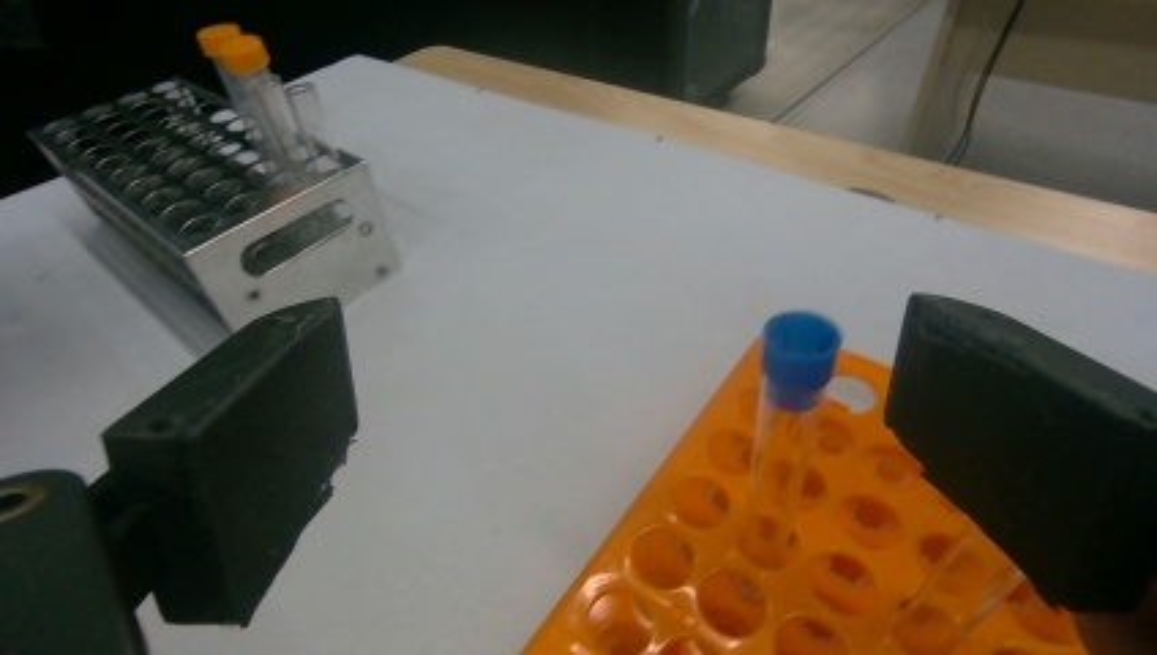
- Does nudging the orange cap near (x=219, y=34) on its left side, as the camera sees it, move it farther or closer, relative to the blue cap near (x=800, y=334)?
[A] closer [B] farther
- [A] closer
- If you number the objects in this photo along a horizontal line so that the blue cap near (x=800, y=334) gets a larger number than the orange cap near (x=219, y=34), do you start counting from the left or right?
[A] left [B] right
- [A] left
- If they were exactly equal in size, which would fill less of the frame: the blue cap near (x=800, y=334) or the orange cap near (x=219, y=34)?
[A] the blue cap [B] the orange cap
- [B] the orange cap
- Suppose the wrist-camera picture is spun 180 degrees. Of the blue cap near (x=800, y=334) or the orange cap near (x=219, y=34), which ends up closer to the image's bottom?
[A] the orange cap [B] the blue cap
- [A] the orange cap
